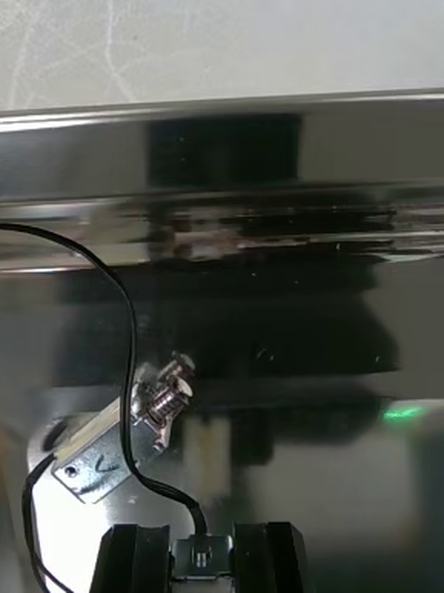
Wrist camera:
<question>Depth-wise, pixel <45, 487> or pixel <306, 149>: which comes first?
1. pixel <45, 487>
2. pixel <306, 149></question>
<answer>2.</answer>
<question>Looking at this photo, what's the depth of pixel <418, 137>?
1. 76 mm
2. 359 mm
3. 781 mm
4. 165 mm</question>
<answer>1.</answer>
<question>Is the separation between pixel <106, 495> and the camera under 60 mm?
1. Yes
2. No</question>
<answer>2.</answer>
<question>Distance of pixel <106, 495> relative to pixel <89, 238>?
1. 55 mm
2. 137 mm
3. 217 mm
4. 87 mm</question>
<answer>1.</answer>
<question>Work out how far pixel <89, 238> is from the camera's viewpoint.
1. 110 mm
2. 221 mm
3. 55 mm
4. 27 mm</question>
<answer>1.</answer>
